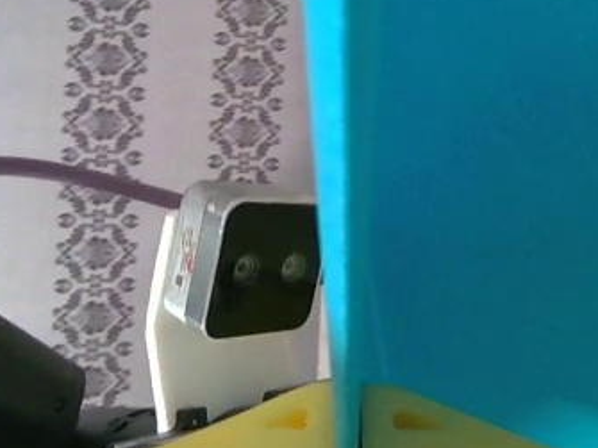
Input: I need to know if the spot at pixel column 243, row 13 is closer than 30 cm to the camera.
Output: No
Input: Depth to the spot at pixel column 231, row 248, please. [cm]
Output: About 20.2 cm
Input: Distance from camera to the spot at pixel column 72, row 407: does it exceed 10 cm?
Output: Yes
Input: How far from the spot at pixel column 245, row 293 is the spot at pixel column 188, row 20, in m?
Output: About 0.509 m
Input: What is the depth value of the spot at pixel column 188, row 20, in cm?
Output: About 66.3 cm
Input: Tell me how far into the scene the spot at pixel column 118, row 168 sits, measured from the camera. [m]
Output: About 0.661 m
